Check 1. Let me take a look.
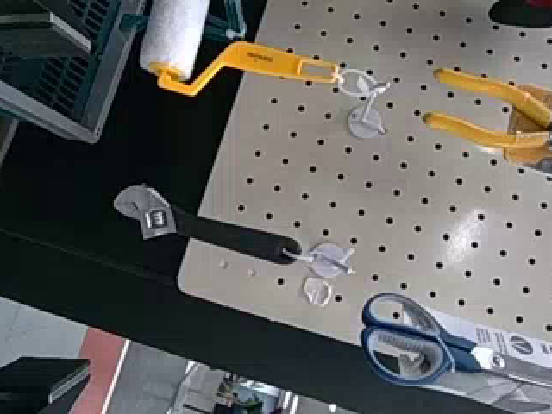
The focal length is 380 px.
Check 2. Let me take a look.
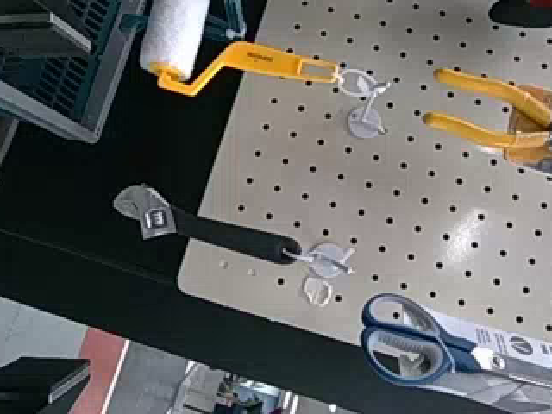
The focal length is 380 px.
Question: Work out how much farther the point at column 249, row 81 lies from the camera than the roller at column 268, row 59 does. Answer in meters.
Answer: 0.087 m

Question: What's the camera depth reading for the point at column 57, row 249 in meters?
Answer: 0.424 m

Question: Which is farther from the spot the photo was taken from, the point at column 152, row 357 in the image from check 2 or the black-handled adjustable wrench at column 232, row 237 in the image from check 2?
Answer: The point at column 152, row 357 in the image from check 2

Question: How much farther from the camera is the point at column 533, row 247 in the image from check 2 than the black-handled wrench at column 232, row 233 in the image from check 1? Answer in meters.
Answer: 0.077 m

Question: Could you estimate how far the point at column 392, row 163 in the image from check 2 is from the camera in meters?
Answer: 0.375 m

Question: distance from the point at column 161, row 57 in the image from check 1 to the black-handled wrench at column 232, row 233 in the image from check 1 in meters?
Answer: 0.147 m

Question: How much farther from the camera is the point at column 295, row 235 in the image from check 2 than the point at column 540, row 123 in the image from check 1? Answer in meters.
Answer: 0.079 m

